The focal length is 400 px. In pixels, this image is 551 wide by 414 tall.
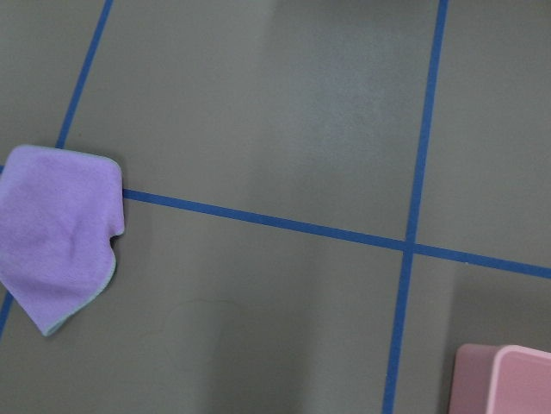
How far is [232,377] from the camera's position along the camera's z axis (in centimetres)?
38.9

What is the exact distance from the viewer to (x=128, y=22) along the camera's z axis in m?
0.484

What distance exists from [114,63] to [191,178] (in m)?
0.177

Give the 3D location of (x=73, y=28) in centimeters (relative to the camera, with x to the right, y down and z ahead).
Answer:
(-25.0, -21.8, 48.9)

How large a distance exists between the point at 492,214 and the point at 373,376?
20.0 cm

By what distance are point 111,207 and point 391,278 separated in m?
0.293

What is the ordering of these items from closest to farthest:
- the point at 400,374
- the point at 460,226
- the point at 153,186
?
the point at 400,374 → the point at 460,226 → the point at 153,186

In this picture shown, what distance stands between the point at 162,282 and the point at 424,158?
30.4cm

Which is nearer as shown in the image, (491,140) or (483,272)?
(483,272)

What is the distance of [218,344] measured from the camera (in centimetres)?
39.6

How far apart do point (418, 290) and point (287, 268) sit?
130 mm

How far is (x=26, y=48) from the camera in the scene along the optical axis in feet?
1.603

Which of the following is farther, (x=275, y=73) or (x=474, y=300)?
(x=275, y=73)

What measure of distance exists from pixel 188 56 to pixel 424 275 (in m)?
0.357

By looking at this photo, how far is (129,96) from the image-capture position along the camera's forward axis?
463 mm

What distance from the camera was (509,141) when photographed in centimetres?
41.6

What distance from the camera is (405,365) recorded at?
37.8 centimetres

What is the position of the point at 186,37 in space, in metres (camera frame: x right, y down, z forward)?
(-0.107, -0.200, 0.473)

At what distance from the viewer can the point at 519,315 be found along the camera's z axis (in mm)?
379

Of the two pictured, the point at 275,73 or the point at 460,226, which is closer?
the point at 460,226

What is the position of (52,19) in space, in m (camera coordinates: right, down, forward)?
(-0.280, -0.232, 0.494)

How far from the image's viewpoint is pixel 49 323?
403 mm

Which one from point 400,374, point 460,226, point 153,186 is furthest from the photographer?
point 153,186
